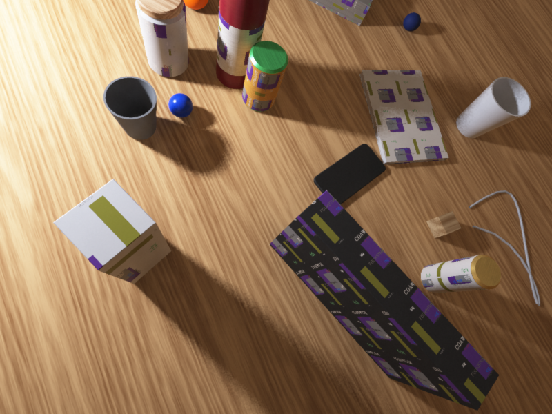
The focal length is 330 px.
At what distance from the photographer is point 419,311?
1.310 ft

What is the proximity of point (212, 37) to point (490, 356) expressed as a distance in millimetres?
824

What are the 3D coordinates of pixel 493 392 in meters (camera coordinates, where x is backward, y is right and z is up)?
(-0.592, 0.389, -0.333)

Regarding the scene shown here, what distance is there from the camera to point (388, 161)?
0.674 meters

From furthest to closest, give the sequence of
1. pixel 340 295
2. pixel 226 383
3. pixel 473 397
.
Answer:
pixel 226 383 → pixel 340 295 → pixel 473 397

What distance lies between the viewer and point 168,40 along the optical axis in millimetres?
551

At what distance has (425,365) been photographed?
0.409 metres

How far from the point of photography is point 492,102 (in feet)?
2.138

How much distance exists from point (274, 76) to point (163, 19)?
0.191 m

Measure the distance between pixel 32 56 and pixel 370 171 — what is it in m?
0.663

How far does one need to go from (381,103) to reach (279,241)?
402 millimetres

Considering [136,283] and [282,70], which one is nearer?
[136,283]

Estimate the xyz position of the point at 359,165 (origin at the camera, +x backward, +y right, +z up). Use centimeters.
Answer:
(-66.3, 16.6, 8.4)

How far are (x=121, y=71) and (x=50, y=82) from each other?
12.0cm

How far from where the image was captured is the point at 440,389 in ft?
1.385

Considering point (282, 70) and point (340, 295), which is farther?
point (282, 70)

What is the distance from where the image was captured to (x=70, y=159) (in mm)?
557

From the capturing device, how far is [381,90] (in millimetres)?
724

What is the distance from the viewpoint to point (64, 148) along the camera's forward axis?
561 millimetres

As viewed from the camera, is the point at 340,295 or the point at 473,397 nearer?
the point at 473,397

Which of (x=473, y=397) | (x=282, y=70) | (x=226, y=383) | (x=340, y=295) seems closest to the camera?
(x=473, y=397)

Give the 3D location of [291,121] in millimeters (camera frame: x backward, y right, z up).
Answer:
(-669, 31, 174)

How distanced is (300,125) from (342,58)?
0.684 feet
